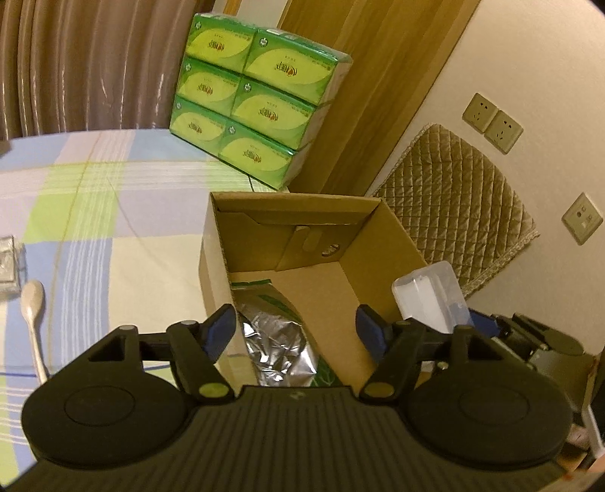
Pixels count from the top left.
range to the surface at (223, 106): 423 millimetres.
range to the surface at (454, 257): 634 millimetres.
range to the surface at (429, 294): 205 millimetres.
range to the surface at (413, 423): 48 millimetres.
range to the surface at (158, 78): 1008 millimetres.
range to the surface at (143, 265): 304 millimetres.
